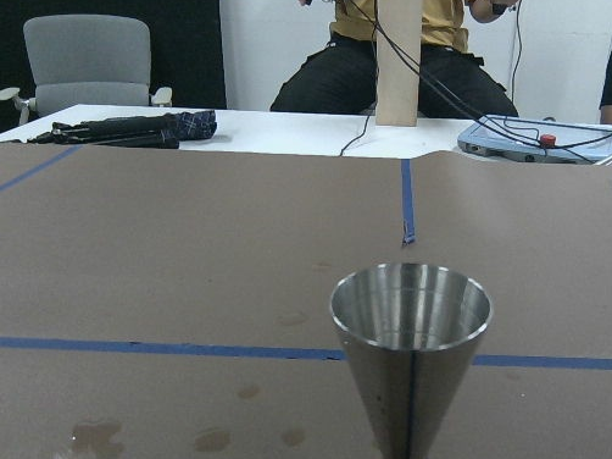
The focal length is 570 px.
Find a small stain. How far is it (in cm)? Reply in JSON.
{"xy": [212, 438], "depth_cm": 27.1}
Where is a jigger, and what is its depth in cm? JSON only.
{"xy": [410, 321], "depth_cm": 18.3}
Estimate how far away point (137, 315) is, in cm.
36.6
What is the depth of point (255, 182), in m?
0.60
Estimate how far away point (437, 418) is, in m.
0.17
